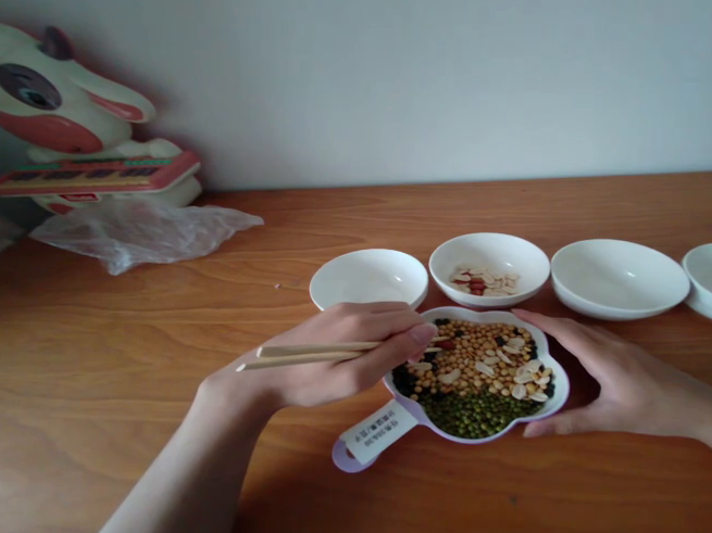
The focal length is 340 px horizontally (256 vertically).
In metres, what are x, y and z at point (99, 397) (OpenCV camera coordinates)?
(-0.237, 0.165, 0.354)

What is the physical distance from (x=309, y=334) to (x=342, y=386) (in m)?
0.047

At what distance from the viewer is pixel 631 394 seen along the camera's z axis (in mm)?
204

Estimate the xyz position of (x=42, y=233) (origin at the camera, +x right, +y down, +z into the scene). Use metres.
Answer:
(-0.378, -0.052, 0.486)

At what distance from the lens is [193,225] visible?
1.631 feet

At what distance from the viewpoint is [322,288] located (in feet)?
1.134

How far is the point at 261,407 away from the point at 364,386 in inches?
2.49

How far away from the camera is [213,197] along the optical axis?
63.5 centimetres

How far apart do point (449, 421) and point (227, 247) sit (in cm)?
42.4

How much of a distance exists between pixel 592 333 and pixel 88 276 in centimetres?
62.4

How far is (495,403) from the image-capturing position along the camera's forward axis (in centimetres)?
24.3

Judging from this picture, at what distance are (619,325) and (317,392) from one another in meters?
0.288

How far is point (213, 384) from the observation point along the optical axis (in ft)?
0.728

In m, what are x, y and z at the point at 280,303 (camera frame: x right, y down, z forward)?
(-0.084, 0.058, 0.408)

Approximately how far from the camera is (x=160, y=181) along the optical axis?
52.2 centimetres

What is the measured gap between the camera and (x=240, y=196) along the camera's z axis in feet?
2.083

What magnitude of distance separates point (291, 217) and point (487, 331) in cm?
38.9

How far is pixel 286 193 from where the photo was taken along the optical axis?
625 mm
